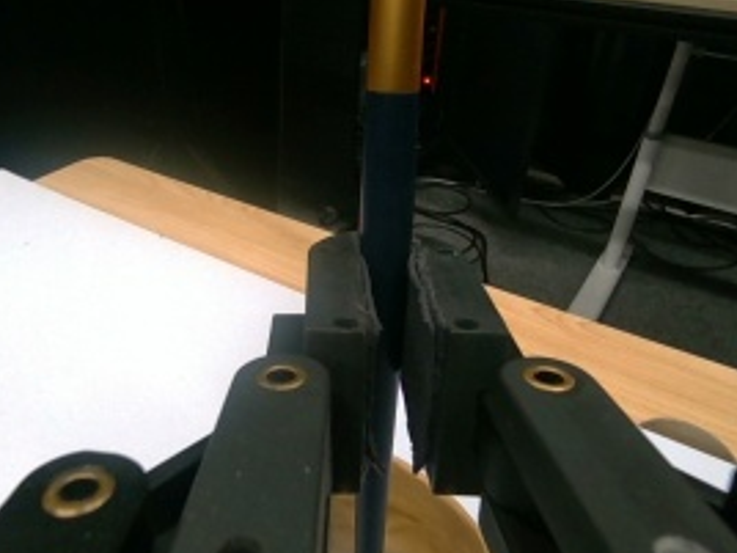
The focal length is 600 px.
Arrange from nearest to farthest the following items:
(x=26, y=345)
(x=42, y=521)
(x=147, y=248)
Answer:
(x=42, y=521), (x=26, y=345), (x=147, y=248)

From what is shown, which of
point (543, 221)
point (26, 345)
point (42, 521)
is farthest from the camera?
point (543, 221)

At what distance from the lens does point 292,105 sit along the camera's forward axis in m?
1.416

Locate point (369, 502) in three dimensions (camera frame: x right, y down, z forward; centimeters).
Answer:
(0.0, 4.3, 11.6)

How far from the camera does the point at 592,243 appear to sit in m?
1.811

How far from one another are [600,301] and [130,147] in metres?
1.195

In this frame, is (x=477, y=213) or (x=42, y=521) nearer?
(x=42, y=521)

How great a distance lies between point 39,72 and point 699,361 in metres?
1.099

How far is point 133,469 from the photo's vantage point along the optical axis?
0.061 m

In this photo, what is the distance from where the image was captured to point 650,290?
5.384 ft

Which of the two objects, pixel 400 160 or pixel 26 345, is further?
pixel 26 345

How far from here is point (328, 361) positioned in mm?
79

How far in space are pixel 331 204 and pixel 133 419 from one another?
1.396 m

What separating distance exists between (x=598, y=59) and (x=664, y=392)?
5.238ft

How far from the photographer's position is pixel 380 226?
0.096 m

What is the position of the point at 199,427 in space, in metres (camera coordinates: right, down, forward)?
(-0.082, 0.073, 0.284)

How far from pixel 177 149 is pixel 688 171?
3.986ft

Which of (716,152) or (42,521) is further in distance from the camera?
(716,152)

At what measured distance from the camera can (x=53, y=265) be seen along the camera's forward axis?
387mm

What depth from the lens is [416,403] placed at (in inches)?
3.56

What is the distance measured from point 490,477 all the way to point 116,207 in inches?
18.79

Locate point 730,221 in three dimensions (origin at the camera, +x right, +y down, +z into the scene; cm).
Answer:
(107.4, -16.5, 184.6)

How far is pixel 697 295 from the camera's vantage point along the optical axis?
1.630 meters
